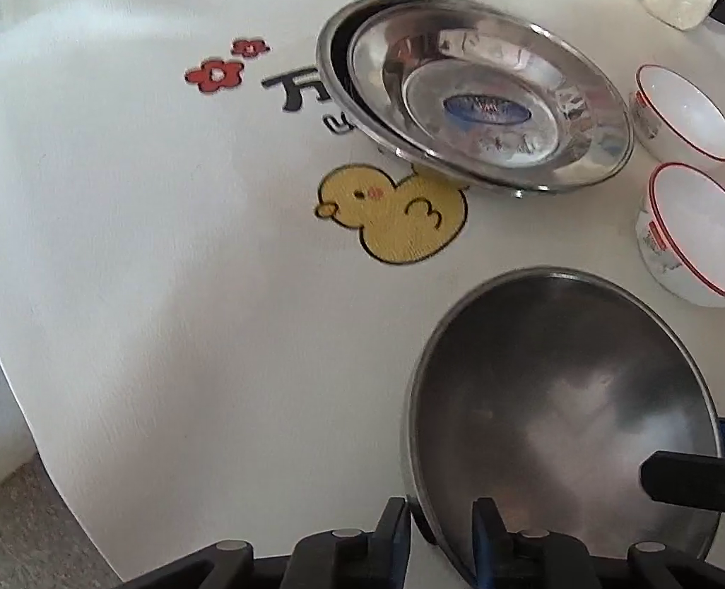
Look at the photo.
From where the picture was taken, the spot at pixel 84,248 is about 20.5 centimetres away.
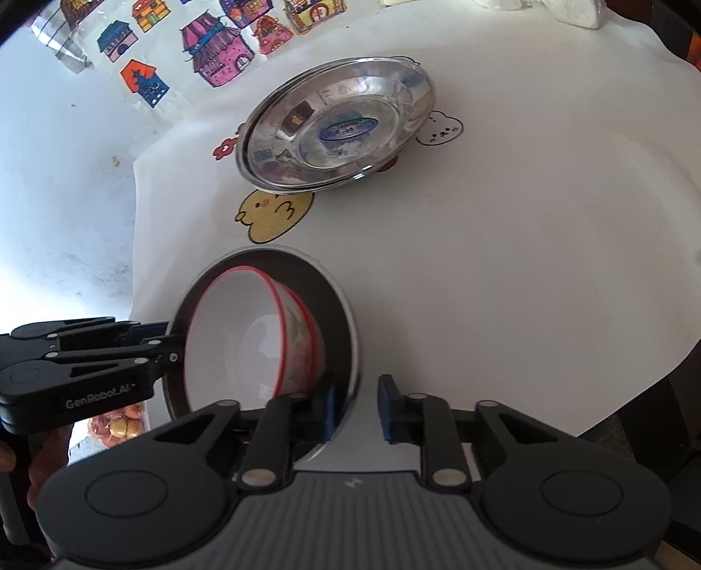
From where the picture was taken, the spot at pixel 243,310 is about 15.6 centimetres away.
